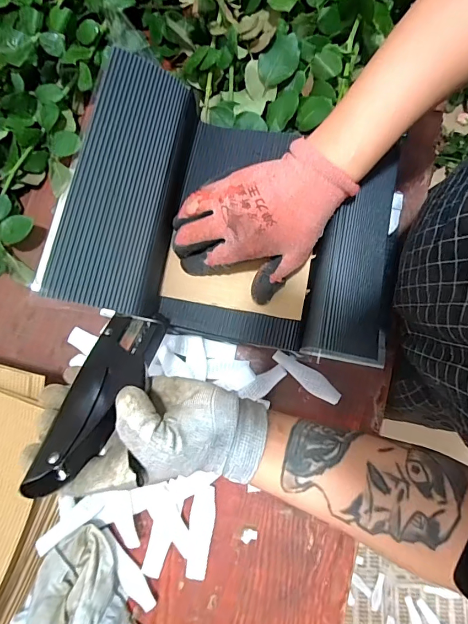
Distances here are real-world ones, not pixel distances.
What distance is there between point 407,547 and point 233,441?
0.139 m

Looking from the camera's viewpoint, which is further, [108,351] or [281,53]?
[281,53]

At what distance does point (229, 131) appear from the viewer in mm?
399

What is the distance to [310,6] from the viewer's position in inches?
16.10

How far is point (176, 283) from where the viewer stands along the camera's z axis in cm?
38.3

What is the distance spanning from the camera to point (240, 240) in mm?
319

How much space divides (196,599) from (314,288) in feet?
1.175

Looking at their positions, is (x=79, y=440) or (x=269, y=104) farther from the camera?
(x=269, y=104)

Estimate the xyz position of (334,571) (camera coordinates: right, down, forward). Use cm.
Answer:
(11.1, 28.0, 46.0)

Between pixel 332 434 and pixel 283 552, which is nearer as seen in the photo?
pixel 332 434

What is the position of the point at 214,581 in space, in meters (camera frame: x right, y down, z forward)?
(-0.019, 0.286, 0.462)

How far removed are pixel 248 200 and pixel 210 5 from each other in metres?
0.230

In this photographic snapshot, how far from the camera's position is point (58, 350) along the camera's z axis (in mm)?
512

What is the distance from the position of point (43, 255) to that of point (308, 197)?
36.8 cm

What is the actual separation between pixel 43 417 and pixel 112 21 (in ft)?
1.607

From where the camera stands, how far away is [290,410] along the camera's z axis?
479 millimetres

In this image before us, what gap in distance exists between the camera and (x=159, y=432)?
0.857 ft

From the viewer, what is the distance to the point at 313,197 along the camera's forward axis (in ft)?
0.987

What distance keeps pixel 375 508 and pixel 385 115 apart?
0.923 feet

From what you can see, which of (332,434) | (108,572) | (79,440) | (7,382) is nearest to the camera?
(79,440)

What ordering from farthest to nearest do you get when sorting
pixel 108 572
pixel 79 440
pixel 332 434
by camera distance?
pixel 108 572, pixel 332 434, pixel 79 440

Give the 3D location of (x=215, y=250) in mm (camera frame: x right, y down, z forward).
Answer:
(-16, -55, 344)

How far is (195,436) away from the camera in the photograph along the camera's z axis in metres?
0.271
